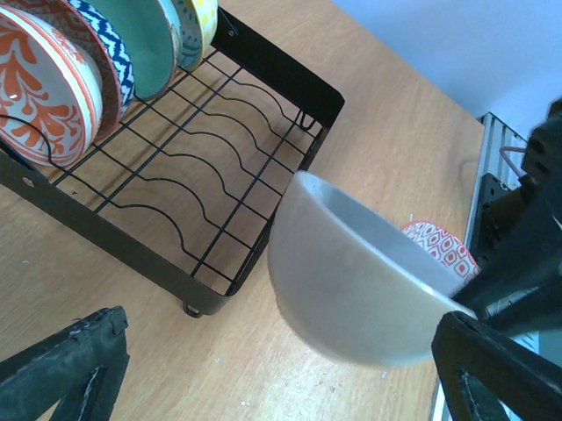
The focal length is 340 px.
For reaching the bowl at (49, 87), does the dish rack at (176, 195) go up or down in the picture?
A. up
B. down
A
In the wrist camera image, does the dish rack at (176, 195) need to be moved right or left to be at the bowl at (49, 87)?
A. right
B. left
B
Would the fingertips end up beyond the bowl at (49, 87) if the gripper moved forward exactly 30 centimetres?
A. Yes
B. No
A
